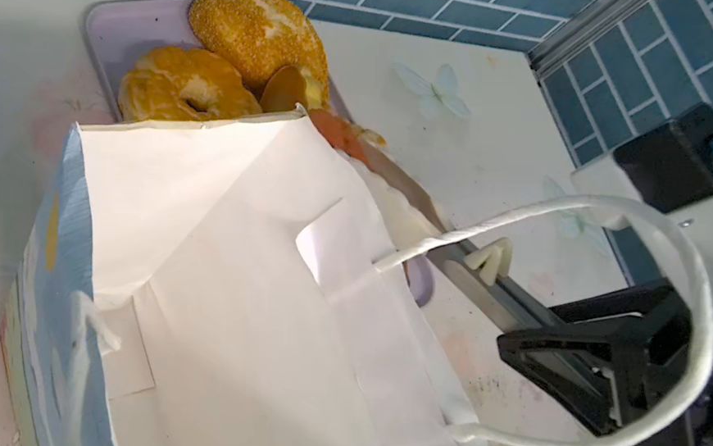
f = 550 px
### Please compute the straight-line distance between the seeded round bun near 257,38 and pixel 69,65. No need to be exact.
188 mm

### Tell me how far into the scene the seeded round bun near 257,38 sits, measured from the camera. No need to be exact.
548 mm

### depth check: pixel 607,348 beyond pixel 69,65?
nope

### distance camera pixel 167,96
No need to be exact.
464 mm

